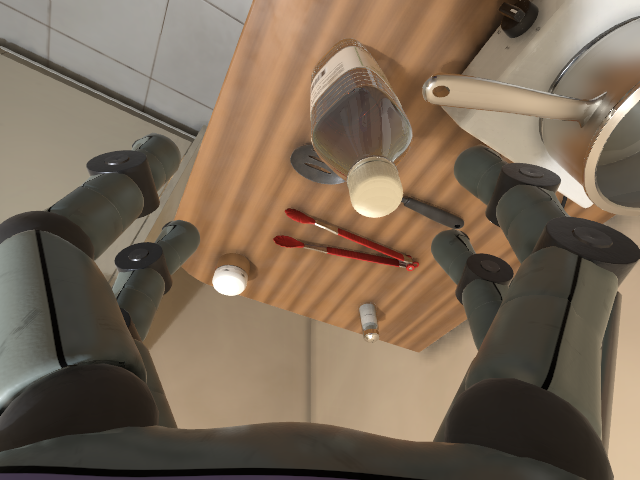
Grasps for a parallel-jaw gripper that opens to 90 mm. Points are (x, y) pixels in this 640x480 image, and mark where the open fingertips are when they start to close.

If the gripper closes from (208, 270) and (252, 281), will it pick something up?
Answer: Yes

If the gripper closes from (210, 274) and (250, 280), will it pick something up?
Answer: Yes

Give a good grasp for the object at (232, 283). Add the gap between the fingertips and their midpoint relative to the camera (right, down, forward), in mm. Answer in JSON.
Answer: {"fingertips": [[209, 269], [253, 278]], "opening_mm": 83, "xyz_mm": [-166, 63, 632]}

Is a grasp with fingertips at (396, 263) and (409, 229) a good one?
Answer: No

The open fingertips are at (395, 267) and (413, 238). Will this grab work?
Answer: No

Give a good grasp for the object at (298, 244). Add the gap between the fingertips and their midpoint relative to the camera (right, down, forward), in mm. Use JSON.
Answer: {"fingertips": [[341, 257], [359, 226]], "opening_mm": 83, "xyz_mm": [56, 5, 620]}

